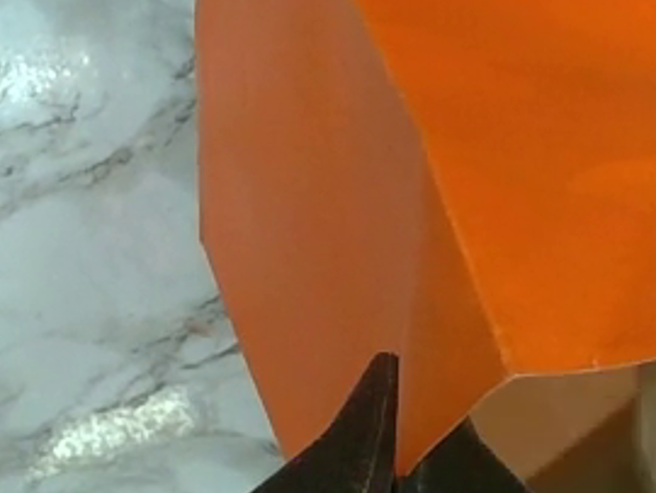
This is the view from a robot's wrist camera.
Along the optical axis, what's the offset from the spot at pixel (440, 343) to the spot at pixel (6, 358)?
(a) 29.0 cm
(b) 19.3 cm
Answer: a
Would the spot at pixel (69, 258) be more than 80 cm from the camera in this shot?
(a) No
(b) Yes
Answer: a
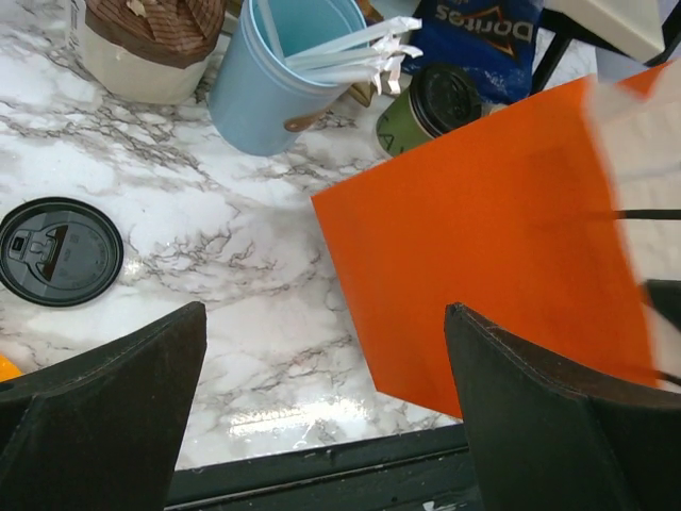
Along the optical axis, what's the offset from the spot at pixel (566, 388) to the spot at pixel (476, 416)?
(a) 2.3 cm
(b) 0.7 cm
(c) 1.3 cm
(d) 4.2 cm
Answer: d
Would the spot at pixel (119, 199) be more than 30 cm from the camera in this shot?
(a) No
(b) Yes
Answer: b
